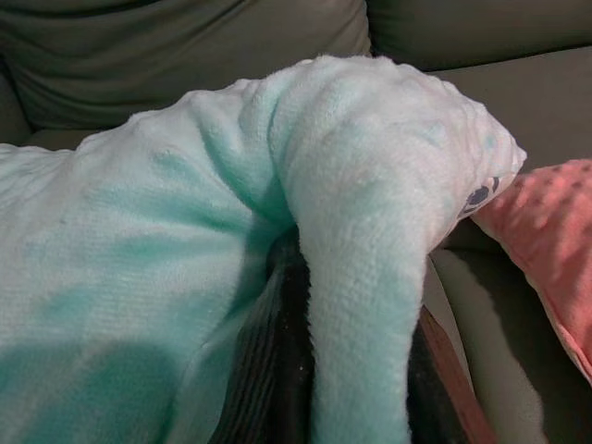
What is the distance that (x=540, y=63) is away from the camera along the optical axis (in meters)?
0.44

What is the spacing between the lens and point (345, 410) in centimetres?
5.6

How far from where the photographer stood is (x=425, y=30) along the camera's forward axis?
47.3 cm

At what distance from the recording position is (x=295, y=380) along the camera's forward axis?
0.06 meters

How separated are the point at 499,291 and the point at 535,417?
0.293ft

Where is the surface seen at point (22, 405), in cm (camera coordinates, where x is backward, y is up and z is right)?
(-7.2, -3.5, -5.2)

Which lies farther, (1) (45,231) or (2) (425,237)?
(1) (45,231)

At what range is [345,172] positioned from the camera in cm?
6.8

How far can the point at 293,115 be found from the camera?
10.0 cm

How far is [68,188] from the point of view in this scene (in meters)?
0.10

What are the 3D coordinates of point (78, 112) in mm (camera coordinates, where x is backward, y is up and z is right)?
(-488, 142, -286)

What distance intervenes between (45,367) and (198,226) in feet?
0.14

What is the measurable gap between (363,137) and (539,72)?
47.6 cm

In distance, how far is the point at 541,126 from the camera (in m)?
0.38

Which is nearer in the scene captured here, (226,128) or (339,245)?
(339,245)

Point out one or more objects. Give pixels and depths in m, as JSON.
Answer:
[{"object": "fabric", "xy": [356, 277], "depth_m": 0.058}]

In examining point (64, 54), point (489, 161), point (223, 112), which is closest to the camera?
point (223, 112)

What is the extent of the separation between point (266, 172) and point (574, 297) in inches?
9.68
